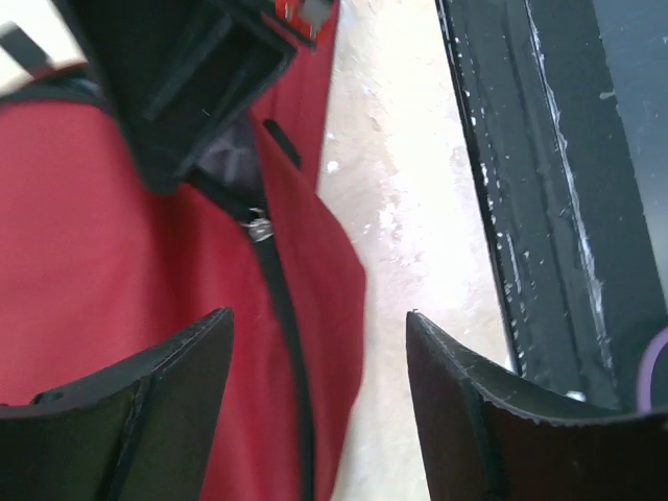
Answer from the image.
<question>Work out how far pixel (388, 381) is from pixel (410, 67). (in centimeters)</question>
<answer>A string stretched from pixel (388, 381) to pixel (410, 67) would measure 25.2 centimeters.</answer>
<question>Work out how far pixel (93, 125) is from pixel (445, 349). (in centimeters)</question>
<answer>A string stretched from pixel (93, 125) to pixel (445, 349) would measure 22.0 centimeters.</answer>
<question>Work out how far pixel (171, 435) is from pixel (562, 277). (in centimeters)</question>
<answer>A string stretched from pixel (171, 435) to pixel (562, 277) would measure 29.3 centimeters.</answer>
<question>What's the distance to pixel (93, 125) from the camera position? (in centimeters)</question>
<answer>Pixel (93, 125) has a depth from the camera of 22.0 centimeters.</answer>
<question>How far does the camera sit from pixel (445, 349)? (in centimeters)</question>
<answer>Pixel (445, 349) is at a depth of 10.6 centimeters.</answer>
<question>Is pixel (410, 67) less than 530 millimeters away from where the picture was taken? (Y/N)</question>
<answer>Y</answer>
